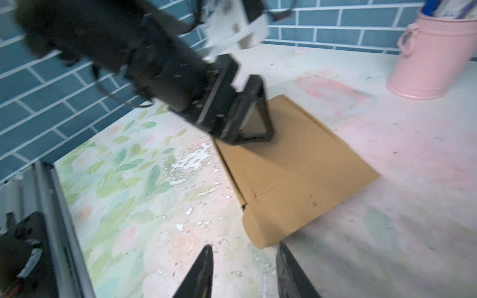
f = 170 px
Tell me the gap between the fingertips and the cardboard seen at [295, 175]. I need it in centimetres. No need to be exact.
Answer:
14
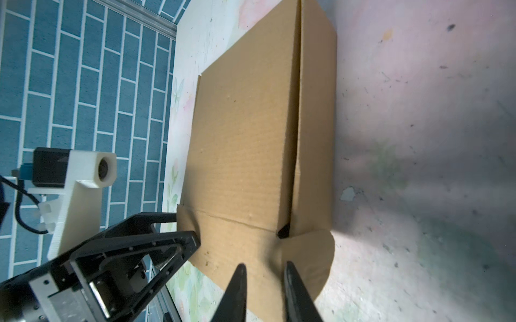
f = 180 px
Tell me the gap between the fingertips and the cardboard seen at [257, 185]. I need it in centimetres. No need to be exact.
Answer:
4
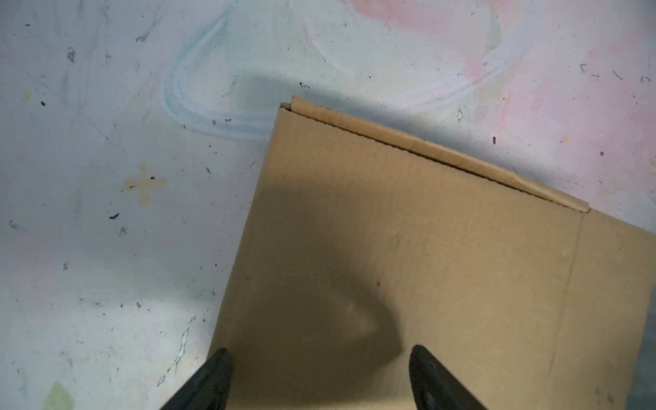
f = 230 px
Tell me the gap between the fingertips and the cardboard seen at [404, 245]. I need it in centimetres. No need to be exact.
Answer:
6
